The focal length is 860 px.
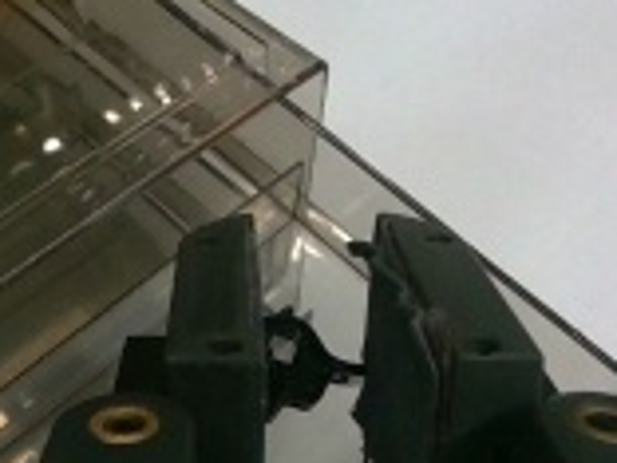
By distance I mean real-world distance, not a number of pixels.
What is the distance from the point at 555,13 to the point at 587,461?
274 millimetres

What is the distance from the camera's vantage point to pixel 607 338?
242 millimetres

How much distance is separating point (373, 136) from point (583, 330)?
8.7 cm

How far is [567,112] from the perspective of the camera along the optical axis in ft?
0.954

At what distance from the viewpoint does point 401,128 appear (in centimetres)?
28.2

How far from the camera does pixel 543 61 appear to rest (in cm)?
30.4

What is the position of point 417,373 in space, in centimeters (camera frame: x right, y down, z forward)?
(1.0, 1.4, 8.5)

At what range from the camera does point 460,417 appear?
0.079m

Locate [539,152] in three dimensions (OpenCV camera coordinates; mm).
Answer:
(72, -25, 280)

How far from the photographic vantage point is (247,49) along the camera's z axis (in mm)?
149

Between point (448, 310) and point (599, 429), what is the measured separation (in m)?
0.018

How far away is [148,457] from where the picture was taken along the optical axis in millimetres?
67

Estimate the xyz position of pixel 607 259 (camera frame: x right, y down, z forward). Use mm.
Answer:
(86, 8, 258)

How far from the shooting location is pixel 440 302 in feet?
0.287

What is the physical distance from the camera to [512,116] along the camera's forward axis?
28.8 cm
